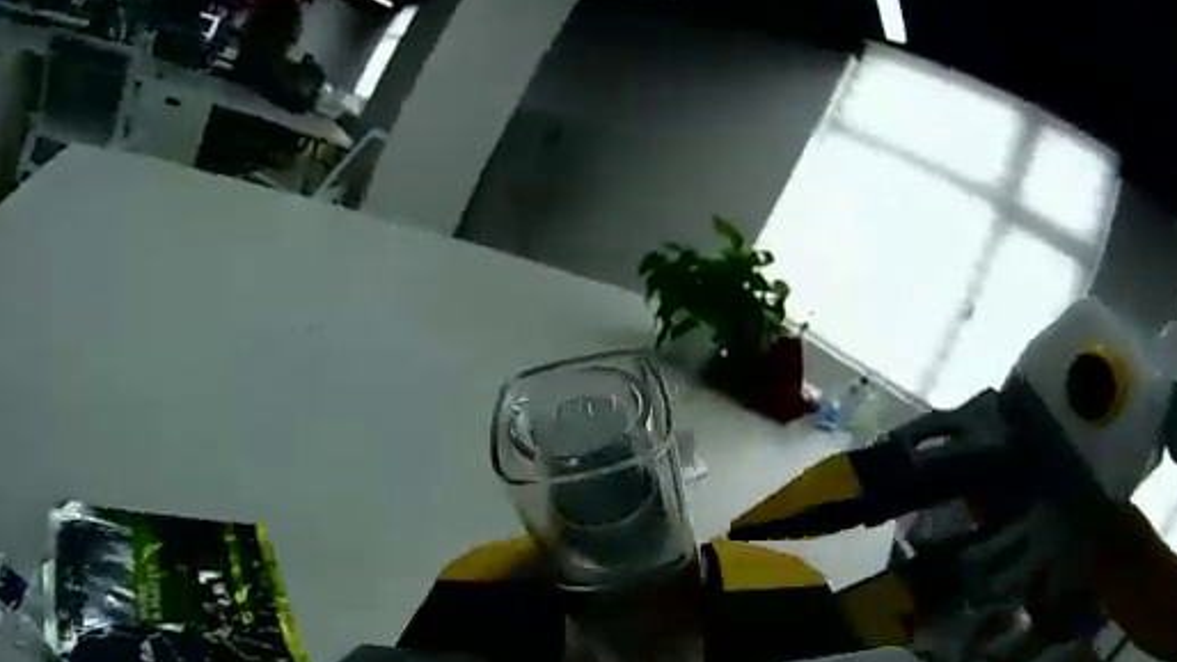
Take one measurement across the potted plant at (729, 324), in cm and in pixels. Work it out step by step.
Physical span ≈ 30.1 cm
Edge pixels: (658, 343), (784, 311)
Apparent span = √((784 − 658)² + (343 − 311)²) = 130 px
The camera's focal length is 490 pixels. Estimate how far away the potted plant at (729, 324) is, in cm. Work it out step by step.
Distance from the camera = focal length × physical span ÷ apparent span = 490 × 30.1 ÷ 130 = 113.5 cm
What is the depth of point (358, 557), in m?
0.247
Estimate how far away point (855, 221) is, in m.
2.291
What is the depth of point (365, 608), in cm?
21.5
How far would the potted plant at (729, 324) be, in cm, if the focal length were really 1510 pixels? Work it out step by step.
Distance from the camera = focal length × physical span ÷ apparent span = 1510 × 30.1 ÷ 130 = 349.6 cm
